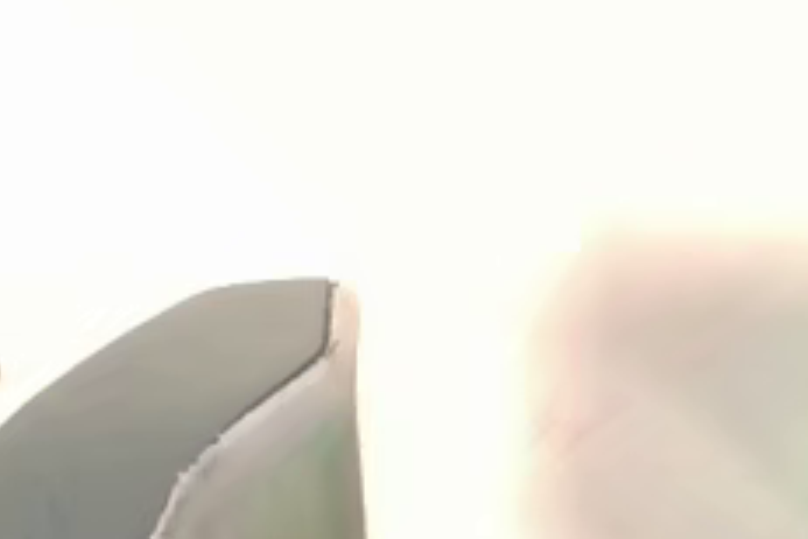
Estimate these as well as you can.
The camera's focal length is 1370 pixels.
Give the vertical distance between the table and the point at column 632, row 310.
0.0 centimetres
